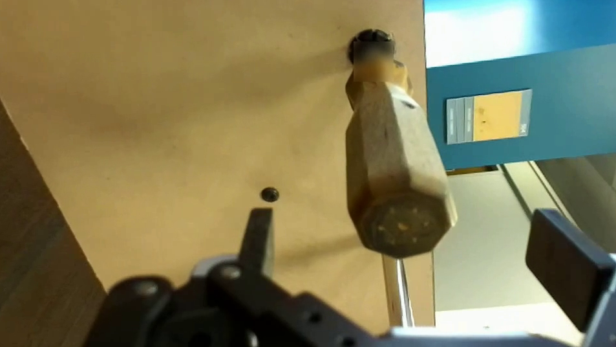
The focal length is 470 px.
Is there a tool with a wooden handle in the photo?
Yes, there is a tool with a faceted wooden handle.
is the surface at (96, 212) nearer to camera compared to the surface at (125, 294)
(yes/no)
no
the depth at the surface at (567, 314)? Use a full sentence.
The surface at (567, 314) has a depth from the camera of 136 millimeters.
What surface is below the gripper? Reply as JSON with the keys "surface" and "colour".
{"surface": "flat board or panel", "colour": "tan"}
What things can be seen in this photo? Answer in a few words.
Wooden-handled tool, tan board with dark round spots, black gripper fingers, blue object with a label
